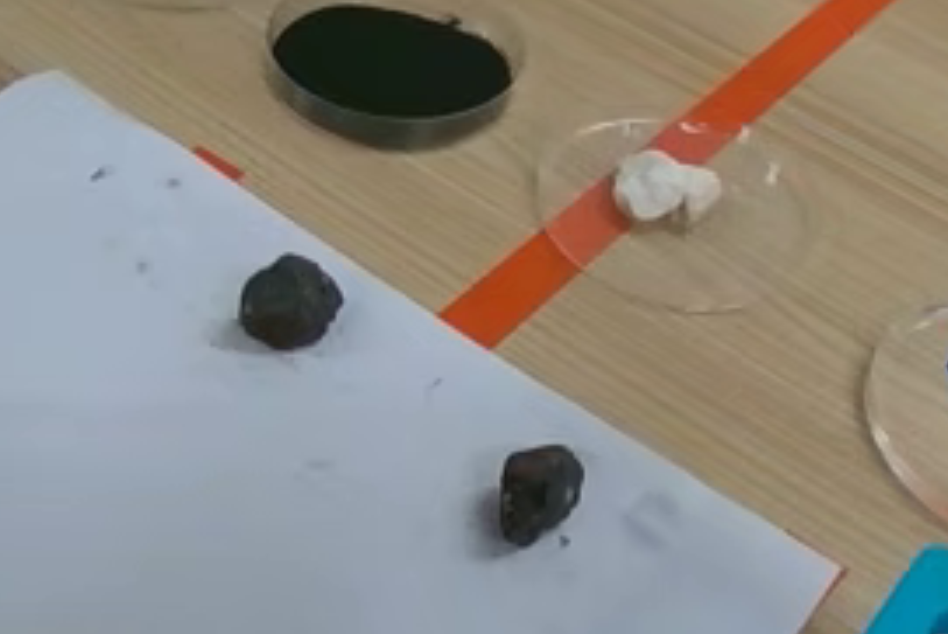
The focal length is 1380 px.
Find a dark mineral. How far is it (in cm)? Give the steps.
Location: (288, 306)
Endpoints: (254, 338), (321, 272)
Size in the image = √((321 - 254)² + (338 - 272)²) = 94 px
Real size ≈ 2.6 cm
Distance from the camera = focal length × real size / size in the image = 1380 × 2.6 / 94 = 38.2 cm
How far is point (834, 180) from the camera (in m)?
0.472
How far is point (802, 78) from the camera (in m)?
0.513
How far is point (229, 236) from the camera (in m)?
0.412
